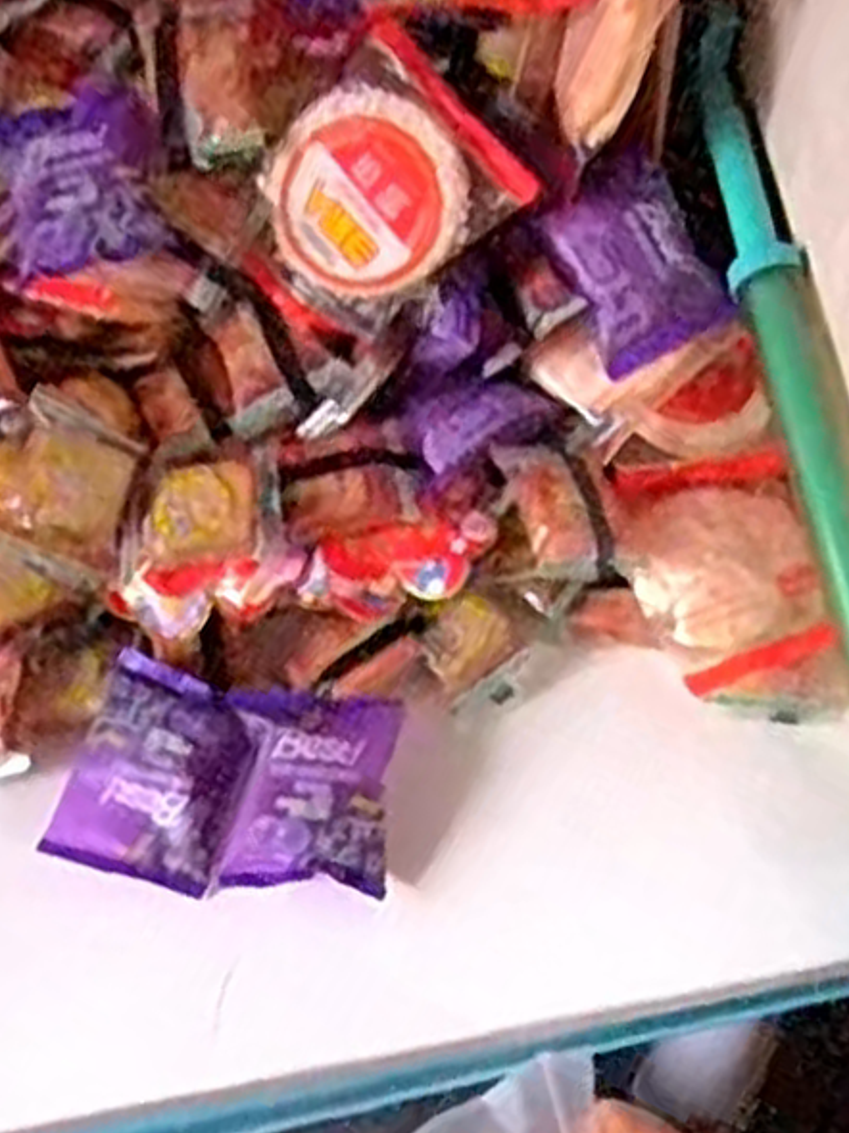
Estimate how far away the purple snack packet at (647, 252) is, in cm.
56.0
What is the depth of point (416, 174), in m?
0.529
